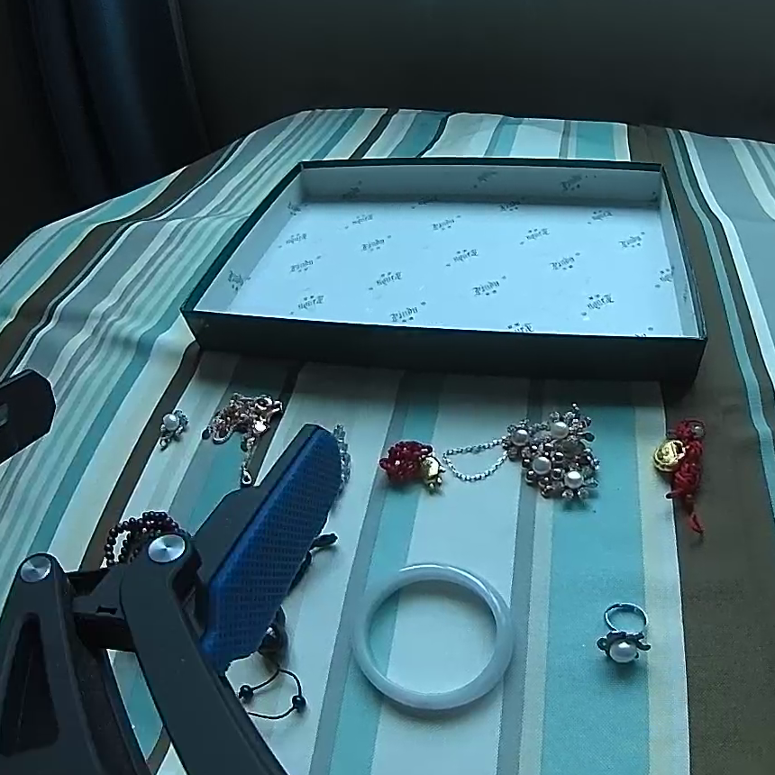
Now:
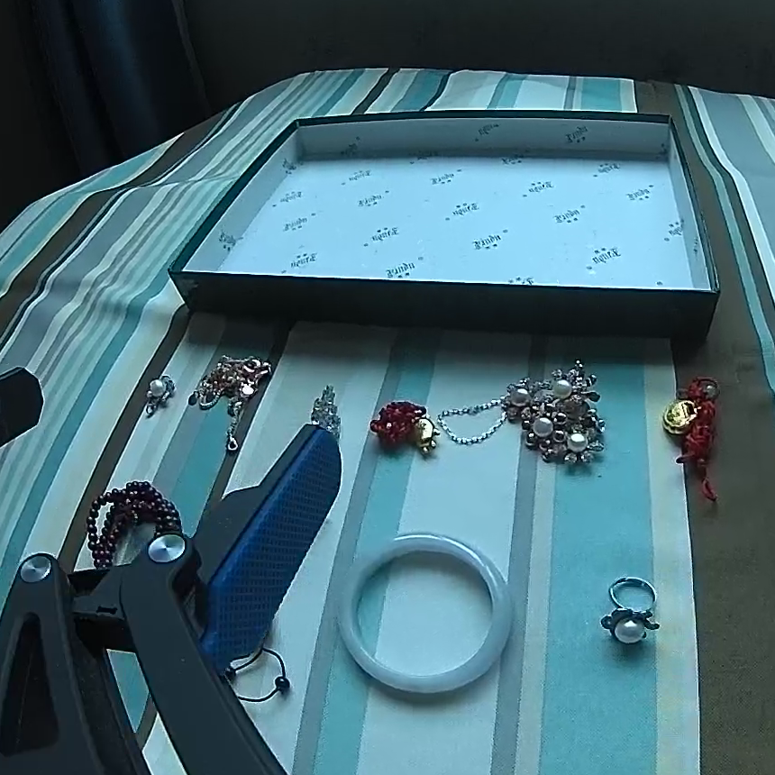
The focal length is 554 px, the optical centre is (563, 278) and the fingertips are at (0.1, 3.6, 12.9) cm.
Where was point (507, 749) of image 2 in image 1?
[511, 761]
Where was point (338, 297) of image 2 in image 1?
[344, 340]
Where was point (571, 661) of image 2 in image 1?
[569, 680]
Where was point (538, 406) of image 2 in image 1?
[537, 446]
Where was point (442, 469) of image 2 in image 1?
[447, 503]
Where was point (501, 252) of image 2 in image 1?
[500, 298]
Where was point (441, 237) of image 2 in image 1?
[442, 283]
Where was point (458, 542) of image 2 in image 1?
[463, 571]
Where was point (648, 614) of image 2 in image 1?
[640, 636]
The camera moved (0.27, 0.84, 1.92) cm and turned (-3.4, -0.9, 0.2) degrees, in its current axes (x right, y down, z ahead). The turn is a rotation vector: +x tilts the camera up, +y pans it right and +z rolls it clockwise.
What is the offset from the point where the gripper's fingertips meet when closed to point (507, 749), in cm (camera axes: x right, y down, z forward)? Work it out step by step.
Same point in image 1: (511, 761)
Lens distortion: too large to triangulate
Depth ≈ 14.5 cm
Right of the camera ≈ -2.0 cm
Down from the camera ≈ 17.0 cm
From the fingertips = (right, down, depth) - fingertips = (-2.0, 17.0, 14.5) - (0.1, 3.6, 12.9) = (-2.1, 13.4, 1.6) cm
If I closed now, would that point be between the fingertips? no
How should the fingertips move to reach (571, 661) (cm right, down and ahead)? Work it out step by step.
Same point in image 1: (569, 680)
Lens distortion: too large to triangulate
Depth ≈ 17.4 cm
Right of the camera ≈ 0.3 cm
Down from the camera ≈ 14.5 cm
From the fingertips = (right, down, depth) - fingertips = (0.3, 14.5, 17.4) - (0.1, 3.6, 12.9) = (0.2, 10.9, 4.5) cm
If I closed now, would that point be between the fingertips? no
